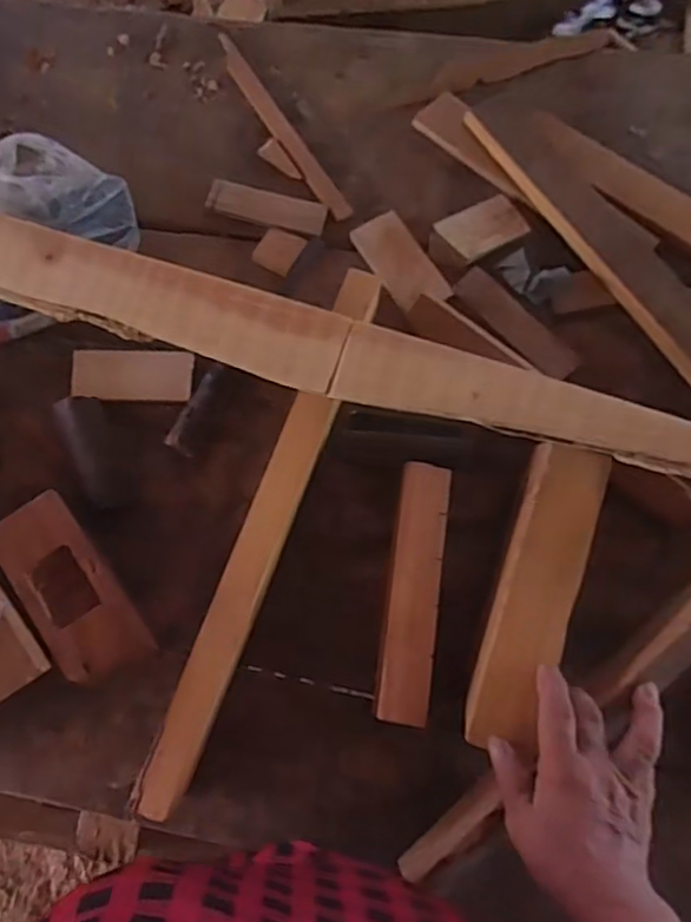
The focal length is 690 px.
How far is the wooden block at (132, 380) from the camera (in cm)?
62.0
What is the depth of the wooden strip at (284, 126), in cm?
70.5
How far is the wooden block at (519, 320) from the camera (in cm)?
61.7
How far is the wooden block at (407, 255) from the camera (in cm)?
63.7
